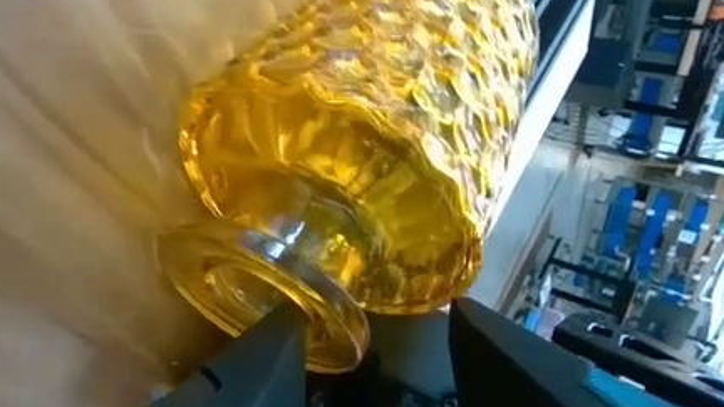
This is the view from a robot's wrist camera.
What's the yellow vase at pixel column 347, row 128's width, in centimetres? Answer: 6.7 cm
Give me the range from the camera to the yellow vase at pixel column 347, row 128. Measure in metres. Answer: 0.098 m
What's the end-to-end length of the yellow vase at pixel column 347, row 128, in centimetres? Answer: 11.5 cm
